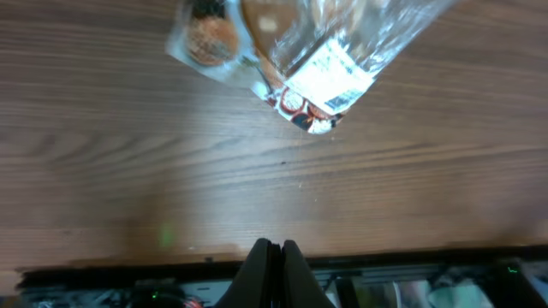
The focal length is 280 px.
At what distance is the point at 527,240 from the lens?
17.15 inches

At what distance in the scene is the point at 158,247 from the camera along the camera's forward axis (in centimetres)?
32.9

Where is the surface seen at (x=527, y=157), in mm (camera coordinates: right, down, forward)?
(275, 3, 300)

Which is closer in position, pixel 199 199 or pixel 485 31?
pixel 485 31

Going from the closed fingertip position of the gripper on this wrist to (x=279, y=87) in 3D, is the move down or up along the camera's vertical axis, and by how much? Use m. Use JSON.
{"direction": "up", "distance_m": 0.079}

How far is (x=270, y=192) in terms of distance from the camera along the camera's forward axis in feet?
0.941

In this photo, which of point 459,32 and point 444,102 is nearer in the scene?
point 459,32

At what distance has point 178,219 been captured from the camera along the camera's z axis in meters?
0.299

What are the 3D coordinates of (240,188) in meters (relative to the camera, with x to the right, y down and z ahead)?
(-0.035, 0.033, 0.277)

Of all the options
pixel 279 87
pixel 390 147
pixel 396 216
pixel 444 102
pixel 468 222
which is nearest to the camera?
pixel 279 87

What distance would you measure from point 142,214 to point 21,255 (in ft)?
0.515

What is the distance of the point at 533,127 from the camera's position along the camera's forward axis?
27.0 centimetres

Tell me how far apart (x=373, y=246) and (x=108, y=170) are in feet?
1.118

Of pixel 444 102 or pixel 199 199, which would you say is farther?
pixel 199 199

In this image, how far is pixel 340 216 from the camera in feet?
1.085

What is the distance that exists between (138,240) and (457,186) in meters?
0.373

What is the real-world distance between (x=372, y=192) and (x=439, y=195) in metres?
0.089

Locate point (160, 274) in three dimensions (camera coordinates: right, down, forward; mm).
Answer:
(-140, 145, 336)

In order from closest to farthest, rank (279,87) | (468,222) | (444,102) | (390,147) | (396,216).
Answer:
(279,87) → (444,102) → (390,147) → (396,216) → (468,222)

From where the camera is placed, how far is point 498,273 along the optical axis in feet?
1.343

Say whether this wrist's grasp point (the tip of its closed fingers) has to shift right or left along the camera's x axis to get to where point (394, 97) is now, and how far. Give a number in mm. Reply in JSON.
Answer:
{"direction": "right", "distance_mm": 98}

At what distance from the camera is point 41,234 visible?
289mm

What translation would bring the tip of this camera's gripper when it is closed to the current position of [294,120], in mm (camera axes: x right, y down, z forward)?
(15, -60, 113)

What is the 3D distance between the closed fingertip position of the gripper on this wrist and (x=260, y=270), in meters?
0.025

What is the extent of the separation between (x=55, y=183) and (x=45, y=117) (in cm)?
7.3

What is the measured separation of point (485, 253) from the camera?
42.8cm

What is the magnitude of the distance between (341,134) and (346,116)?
0.019m
